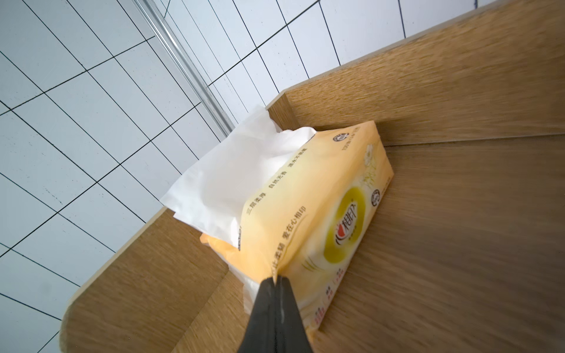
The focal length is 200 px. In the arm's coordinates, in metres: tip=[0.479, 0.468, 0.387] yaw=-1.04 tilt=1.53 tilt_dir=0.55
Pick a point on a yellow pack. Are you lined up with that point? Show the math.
Yellow pack: at (307, 216)
Spot straight below the gripper: (277, 289)
Gap right in the picture ≈ 0.025 m
Gap up in the picture ≈ 0.019 m
Picture right, in the arm's axes = (cos(yaw), sin(yaw)) = (cos(-1.04), sin(-1.04)) = (0.506, -0.862)
Picture up, in the arm's axes = (-sin(yaw), cos(yaw)) = (0.862, 0.506)
Move = gap right × picture right + gap up × picture up = 0.025 × (0.506, -0.862) + 0.019 × (0.862, 0.506) = (0.029, -0.012) m
Target = tip + move = (0.479, 0.468) + (0.029, -0.012) = (0.508, 0.456) m
Distance to move = √(0.029² + (-0.012)²) = 0.031 m
Lined up (within 0.02 m)? 0.031 ≥ 0.02, so no
